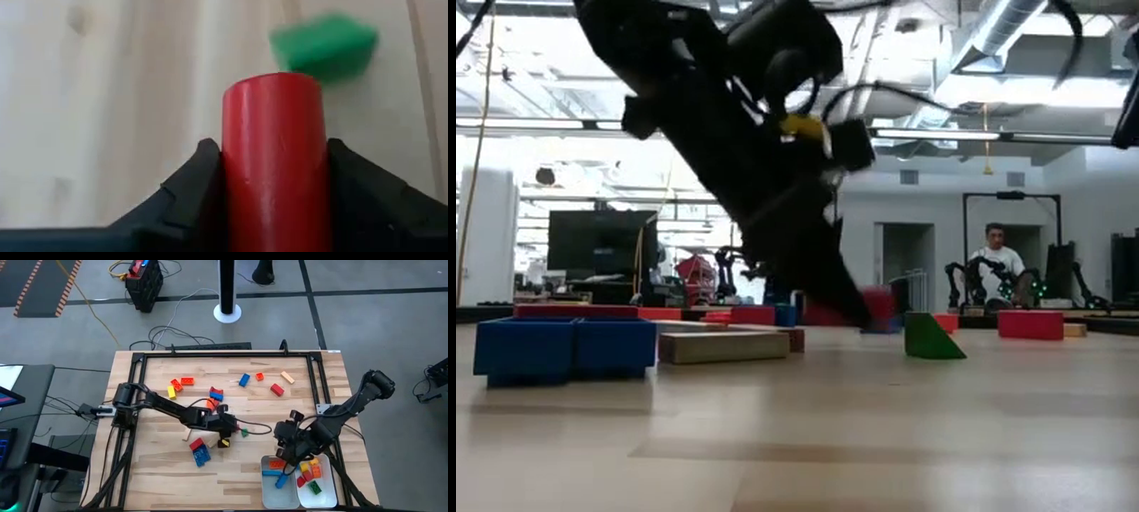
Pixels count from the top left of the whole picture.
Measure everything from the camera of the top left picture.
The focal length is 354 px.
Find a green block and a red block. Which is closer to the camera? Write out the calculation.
Green block: pixel (324, 48), depth ≈ 12.0 cm
Red block: pixel (274, 176), depth ≈ 8.3 cm
Depths: 8.3 < 12.0
Closer: red block
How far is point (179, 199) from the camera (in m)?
0.069
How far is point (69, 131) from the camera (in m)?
0.146
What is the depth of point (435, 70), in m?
0.135
